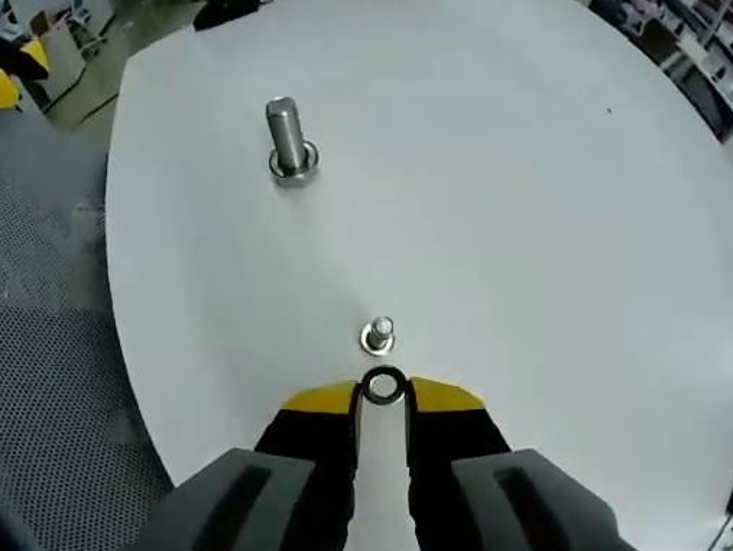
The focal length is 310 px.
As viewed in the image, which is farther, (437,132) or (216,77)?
(216,77)

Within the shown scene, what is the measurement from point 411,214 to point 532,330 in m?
0.120

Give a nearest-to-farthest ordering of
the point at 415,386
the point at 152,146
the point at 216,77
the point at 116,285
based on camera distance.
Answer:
the point at 415,386, the point at 116,285, the point at 152,146, the point at 216,77

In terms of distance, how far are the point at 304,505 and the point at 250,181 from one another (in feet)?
0.733

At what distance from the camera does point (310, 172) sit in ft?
0.677

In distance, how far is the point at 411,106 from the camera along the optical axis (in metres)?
0.250

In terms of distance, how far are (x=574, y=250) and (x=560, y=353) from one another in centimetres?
8.6

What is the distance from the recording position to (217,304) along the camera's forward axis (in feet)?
0.618

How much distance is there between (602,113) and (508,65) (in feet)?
0.484

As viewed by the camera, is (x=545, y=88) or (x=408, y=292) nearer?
(x=408, y=292)

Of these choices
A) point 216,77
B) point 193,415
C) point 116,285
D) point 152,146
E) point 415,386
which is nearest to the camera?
point 415,386

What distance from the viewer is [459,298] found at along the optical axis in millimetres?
195

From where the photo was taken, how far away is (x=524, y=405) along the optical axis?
17.2 cm

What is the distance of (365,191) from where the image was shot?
21.8cm

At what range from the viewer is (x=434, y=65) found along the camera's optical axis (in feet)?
0.902

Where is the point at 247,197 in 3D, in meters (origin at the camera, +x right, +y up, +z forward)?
(-0.090, 0.058, 0.215)

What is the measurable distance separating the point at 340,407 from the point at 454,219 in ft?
0.544

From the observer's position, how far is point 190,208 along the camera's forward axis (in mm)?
211

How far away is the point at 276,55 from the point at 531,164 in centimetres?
30.3

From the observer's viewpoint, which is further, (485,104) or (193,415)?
(485,104)

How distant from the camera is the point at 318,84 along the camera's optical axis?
0.845 ft

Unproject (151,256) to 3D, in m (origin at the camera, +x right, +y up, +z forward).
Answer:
(-0.169, 0.011, 0.197)

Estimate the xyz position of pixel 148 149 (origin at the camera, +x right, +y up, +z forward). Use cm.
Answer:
(-22.3, 12.1, 23.1)
